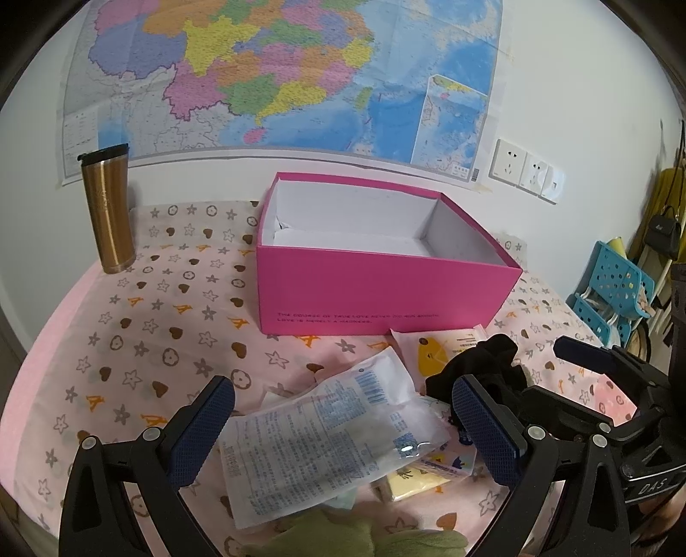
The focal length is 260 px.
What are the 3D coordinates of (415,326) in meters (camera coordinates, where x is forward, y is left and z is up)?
(0.291, -0.081, -0.030)

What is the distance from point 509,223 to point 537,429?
1.954 ft

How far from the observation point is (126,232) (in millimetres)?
297

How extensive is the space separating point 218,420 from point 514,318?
0.41 metres

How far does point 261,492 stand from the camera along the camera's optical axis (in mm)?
123

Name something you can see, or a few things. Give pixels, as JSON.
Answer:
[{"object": "clear plastic packet", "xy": [326, 441]}]

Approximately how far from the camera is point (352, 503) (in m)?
0.14

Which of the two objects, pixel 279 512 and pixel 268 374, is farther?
pixel 268 374

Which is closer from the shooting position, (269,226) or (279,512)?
(279,512)

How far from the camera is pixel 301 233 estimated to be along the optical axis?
43.7 centimetres

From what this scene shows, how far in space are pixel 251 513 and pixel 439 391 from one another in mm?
156

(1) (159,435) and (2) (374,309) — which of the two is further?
(2) (374,309)

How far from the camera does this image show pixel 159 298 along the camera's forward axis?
273mm

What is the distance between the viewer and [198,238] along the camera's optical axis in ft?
1.29

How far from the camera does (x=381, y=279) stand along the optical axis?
9.30 inches

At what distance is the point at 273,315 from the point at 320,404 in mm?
117

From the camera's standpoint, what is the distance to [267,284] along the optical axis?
224 mm

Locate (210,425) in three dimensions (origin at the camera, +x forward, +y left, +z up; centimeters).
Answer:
(7.9, 4.8, -4.5)
